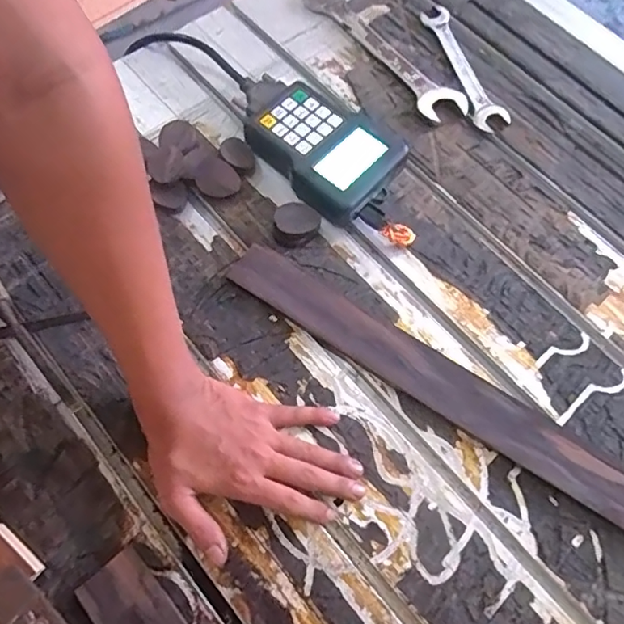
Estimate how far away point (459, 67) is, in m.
0.61
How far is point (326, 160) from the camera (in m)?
0.52
